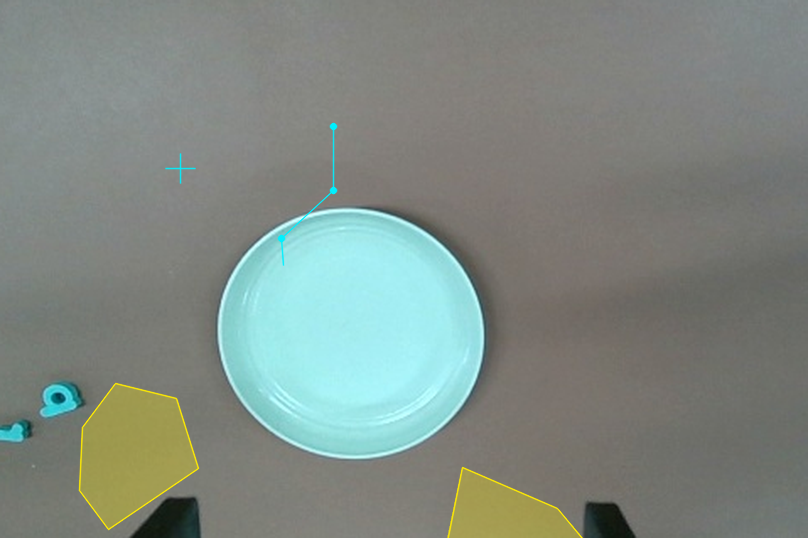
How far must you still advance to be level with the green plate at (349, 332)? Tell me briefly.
About 0.346 metres along the axis.
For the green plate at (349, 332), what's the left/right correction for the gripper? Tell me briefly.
Probably 0.057 metres left.
